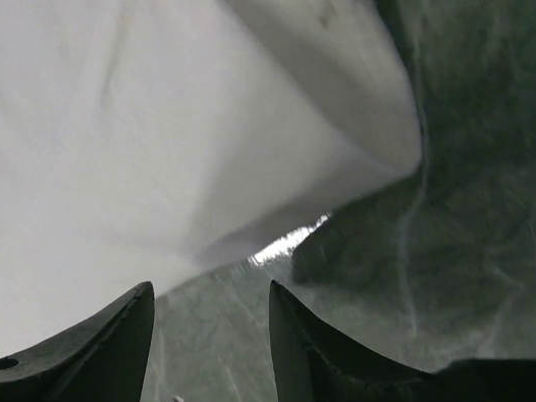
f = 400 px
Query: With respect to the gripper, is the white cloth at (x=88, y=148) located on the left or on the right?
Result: left
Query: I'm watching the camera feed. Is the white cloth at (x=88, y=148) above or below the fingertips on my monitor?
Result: above
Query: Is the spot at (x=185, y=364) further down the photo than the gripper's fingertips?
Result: yes
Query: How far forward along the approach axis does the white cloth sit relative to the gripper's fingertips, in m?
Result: 0.061
